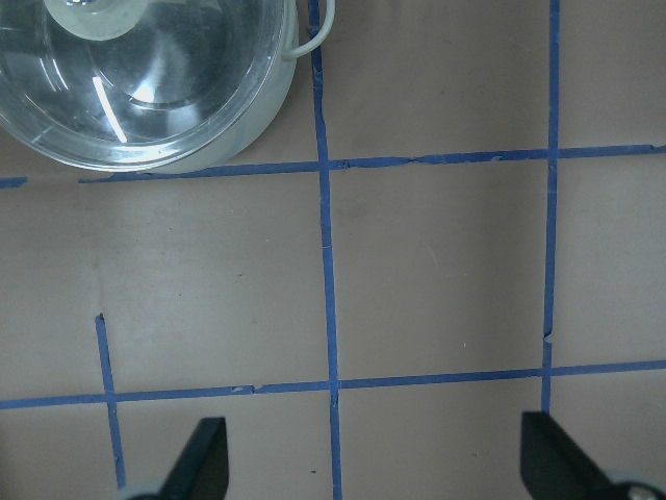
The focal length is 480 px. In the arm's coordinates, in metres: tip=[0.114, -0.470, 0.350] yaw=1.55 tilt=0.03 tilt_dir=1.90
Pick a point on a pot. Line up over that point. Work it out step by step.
Pot: at (250, 120)
Where the gripper would land: (339, 270)
Gap right in the image ≈ -0.073 m
Gap up in the image ≈ 0.140 m
Image right, in the arm's axes = (cos(yaw), sin(yaw)) = (cos(1.55), sin(1.55)) = (0.021, 1.000)
Image up, in the arm's axes = (-sin(yaw), cos(yaw)) = (-1.000, 0.021)
Move = gap right × image right + gap up × image up = -0.073 × (0.021, 1.000) + 0.140 × (-1.000, 0.021) = (-0.142, -0.070) m
Goal = tip + move = (0.114, -0.470) + (-0.142, -0.070) = (-0.028, -0.540) m
Length of the move = √((-0.142)² + (-0.070)²) = 0.158 m
Lined up to begin with (within 0.02 m)? 0.158 ≥ 0.02, so no
